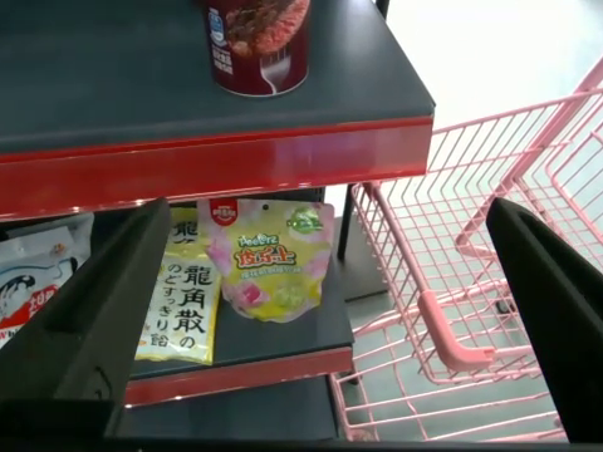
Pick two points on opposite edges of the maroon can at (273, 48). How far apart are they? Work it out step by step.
Real span ≈ 6.4 cm
Opposite edges: (210, 48), (308, 48)
Span in the image = 308 - 210 = 98 px
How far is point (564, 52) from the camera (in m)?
1.957
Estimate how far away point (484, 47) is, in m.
1.958
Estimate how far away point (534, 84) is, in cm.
182.8
